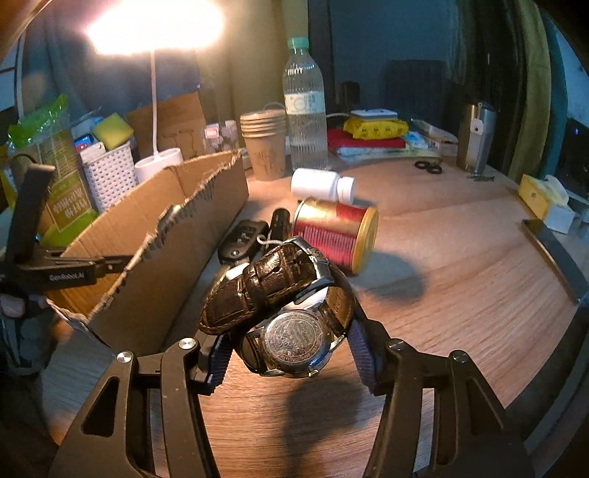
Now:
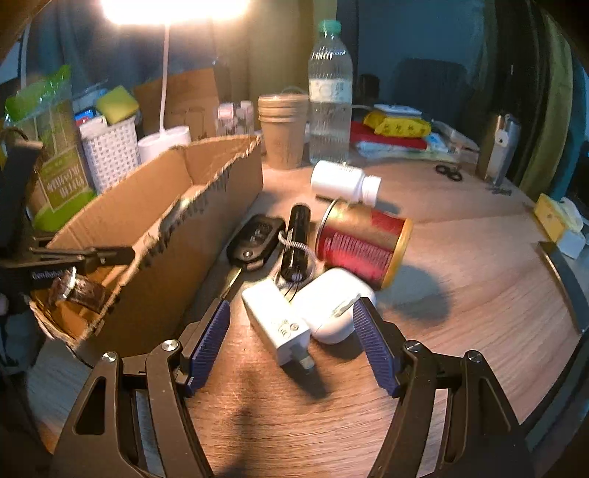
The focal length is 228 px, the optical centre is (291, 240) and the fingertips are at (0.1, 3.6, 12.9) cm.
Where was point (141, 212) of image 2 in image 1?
[141, 225]
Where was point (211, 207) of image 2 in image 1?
[199, 214]
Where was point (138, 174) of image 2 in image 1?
[136, 192]
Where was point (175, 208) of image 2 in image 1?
[168, 212]
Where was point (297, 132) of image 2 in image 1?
[278, 144]
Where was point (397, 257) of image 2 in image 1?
[361, 242]
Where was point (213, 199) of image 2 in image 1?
[201, 207]
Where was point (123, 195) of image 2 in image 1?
[124, 212]
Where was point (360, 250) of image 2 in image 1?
[328, 239]
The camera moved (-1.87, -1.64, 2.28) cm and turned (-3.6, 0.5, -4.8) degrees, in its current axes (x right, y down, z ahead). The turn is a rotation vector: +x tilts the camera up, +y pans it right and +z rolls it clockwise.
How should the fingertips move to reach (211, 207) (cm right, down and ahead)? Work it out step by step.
In image 1: (199, 214)
Lens distortion: small
With the camera's turn undone = (199, 214) rotated by (3.6, -0.5, 4.8) degrees = (199, 191)
Disparity in y = 191 - 207 = -16 px
Pixels from centre = 191 - 240 = -49 px
Depth = (focal length × move down - pixels from centre × move ahead) / disparity = (228 × (-1.64) - (-49) × 2.28) / (-16) = (-373.92 - (-111.72)) / (-16) = -262.2 / (-16) = 16.4 cm
Right of the camera ≈ -6.1 cm
Down from the camera ≈ -2.5 cm
Offset = (right, down, depth) - fingertips = (-6.1, -2.5, 16.4) - (0.1, 3.6, 12.9) = (-6.2, -6.1, 3.5) cm
Between the fingers? no
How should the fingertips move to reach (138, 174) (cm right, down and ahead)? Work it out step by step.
In image 1: (136, 192)
Lens distortion: too large to triangulate
Estimated depth ≈ 20.5 cm
Right of the camera ≈ -17.2 cm
Down from the camera ≈ -7.4 cm
Offset = (right, down, depth) - fingertips = (-17.2, -7.4, 20.5) - (0.1, 3.6, 12.9) = (-17.3, -11.0, 7.6) cm
Between the fingers? no
